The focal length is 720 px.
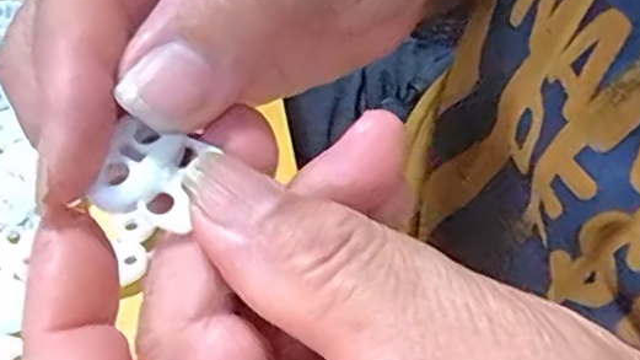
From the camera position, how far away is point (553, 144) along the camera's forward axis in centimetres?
19.8

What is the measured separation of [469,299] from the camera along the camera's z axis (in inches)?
4.34

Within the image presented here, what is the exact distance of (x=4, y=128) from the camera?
268 millimetres

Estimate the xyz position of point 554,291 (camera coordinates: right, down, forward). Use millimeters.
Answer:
(62, 30, 198)

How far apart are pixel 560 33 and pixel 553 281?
0.068 meters

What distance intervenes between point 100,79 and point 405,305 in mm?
64

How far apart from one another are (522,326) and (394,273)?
0.020 m

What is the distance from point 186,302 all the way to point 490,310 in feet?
0.169

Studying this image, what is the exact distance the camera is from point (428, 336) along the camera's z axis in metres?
0.108

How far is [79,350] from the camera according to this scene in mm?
111

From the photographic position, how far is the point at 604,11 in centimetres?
18.6

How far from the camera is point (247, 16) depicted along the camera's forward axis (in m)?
0.131

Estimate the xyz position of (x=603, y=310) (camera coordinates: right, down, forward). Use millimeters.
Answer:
(74, 34, 194)

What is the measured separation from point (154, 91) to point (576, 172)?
0.117 metres

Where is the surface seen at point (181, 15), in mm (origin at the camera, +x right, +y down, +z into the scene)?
(-26, -30, 131)

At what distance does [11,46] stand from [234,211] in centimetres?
6.5

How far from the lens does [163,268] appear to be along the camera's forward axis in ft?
0.421

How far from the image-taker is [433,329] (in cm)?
10.8
